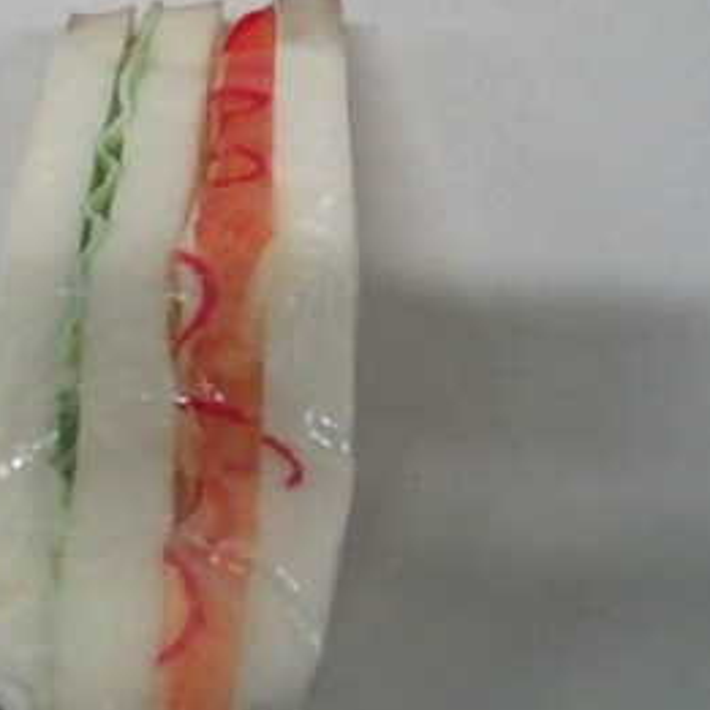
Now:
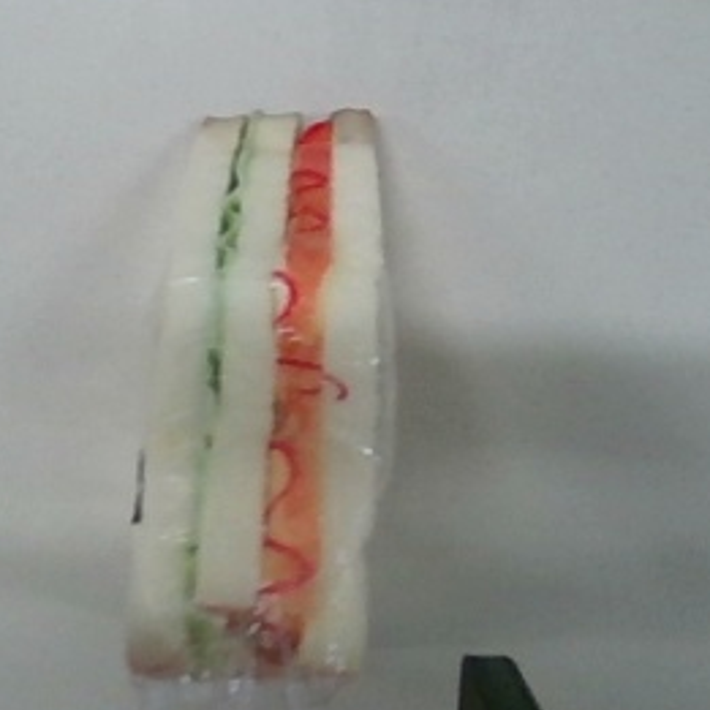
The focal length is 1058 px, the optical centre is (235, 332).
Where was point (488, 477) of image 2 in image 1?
[495, 542]
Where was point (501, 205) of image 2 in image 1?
[518, 151]
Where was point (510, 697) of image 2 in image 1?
on the gripper
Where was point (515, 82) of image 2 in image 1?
out of view
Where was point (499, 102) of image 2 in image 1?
out of view
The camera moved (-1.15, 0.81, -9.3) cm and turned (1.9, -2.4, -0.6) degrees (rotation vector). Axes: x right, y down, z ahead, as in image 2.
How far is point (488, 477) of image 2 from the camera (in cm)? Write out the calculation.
Match in image 1: (495, 542)
Lens distortion: small
Corrected for the turn = (495, 542) rotated by (-1.9, 2.4, 0.6) degrees = (542, 584)
Parallax in y = 584 - 477 = 107 px
Pixels from centre = 584 - 332 = 252 px
Depth = (focal length · move down - pixels from centre · move ahead) / parallax = (1058 · 0.81 - 252 · (-9.3)) / 107 = (856.98 - (-2343.6)) / 107 = 3200.58 / 107 = 29.9 cm
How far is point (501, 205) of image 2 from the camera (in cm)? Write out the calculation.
Match in image 1: (518, 151)
Lens distortion: small
Corrected for the turn = (518, 151) rotated by (-1.9, 2.4, 0.6) degrees = (566, 188)
Parallax in x = 566 - 501 = 65 px
Pixels from centre = 566 - 235 = 331 px
Depth = (focal length · move right - pixels from centre · move ahead) / parallax = (1058 · (-1.15) - 331 · (-9.3)) / 65 = (-1216.7 - (-3078.3)) / 65 = 1861.6 / 65 = 28.6 cm
